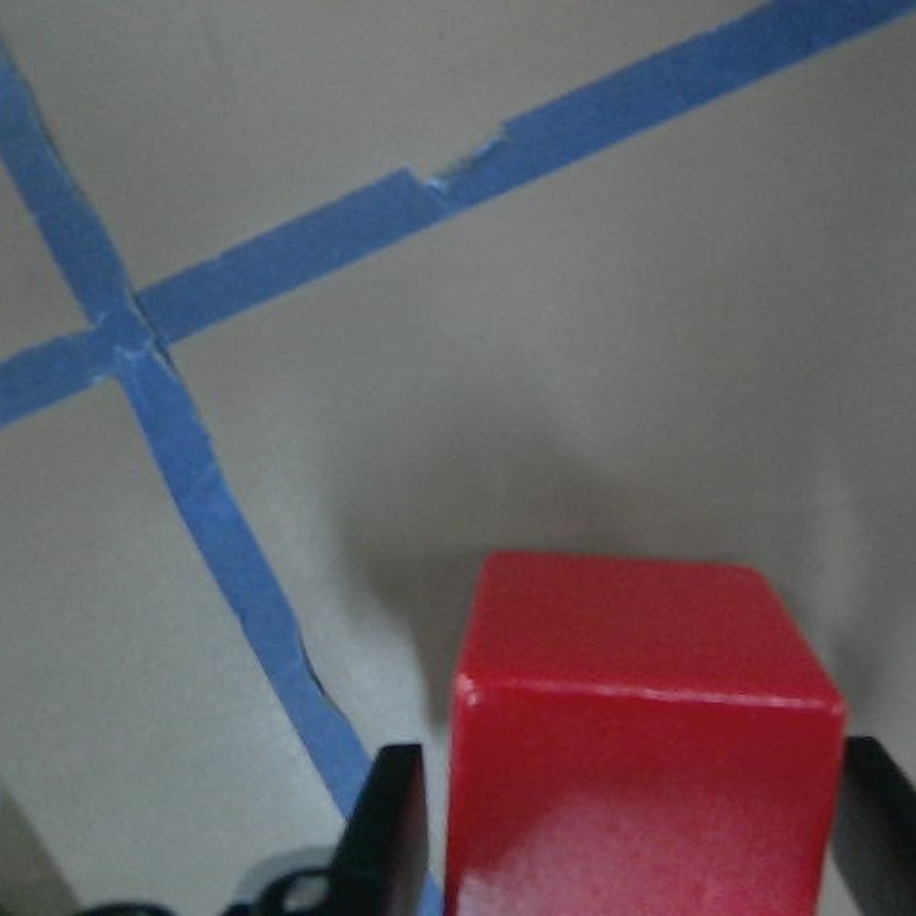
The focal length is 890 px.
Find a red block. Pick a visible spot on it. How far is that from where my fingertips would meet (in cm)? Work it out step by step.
Where the fingertips would meet: pixel (624, 777), depth ≈ 16.0 cm
Red block: pixel (645, 754), depth ≈ 11.1 cm
Forward = object depth − fingertip depth = 11.1 − 16.0 = -4.9 cm
Right of the fingertips ≈ -0.1 cm
Down from the fingertips ≈ -2.1 cm
Straight-line distance = √(forward² + right² + down²) = √((-4.9)² + (-0.1)² + (-2.1)²) = 5.3 cm
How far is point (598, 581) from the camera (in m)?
0.144
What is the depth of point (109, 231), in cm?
14.4
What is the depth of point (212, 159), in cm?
14.2
